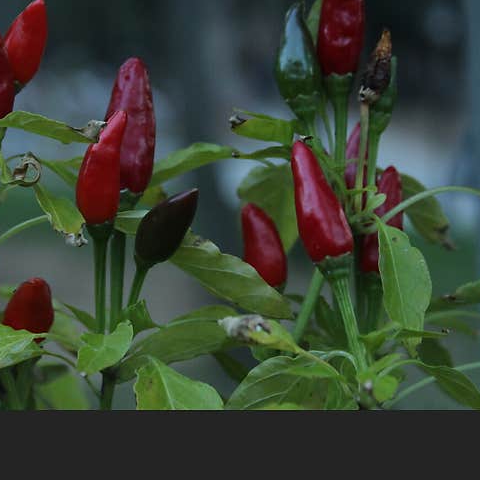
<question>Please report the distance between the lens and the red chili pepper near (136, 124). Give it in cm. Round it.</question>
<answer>46 cm</answer>
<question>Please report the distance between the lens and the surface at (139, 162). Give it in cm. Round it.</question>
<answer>46 cm</answer>
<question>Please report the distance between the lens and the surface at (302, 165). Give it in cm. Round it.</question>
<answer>44 cm</answer>
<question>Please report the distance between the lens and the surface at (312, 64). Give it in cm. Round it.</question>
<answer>46 cm</answer>
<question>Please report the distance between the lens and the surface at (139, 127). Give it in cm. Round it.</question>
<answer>46 cm</answer>
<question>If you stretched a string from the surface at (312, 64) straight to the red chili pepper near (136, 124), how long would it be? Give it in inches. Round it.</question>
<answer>2 in</answer>
